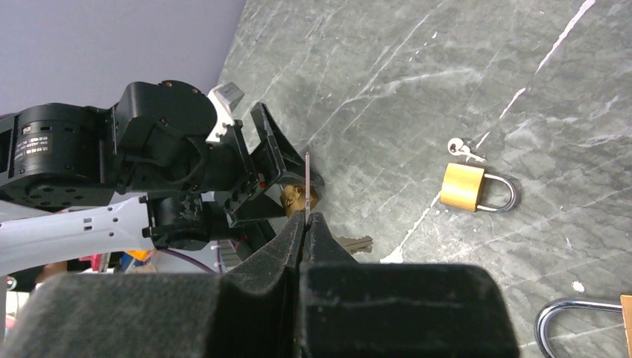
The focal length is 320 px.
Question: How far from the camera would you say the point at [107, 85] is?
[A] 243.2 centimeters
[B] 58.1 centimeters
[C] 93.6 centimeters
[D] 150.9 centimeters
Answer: B

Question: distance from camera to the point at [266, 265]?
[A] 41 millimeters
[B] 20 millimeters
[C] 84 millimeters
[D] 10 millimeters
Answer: C

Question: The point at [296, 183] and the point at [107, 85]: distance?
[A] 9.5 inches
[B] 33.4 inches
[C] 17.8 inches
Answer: C

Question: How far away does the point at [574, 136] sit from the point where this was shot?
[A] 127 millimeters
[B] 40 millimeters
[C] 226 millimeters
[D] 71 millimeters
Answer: C

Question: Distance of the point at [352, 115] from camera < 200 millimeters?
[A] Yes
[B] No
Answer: B

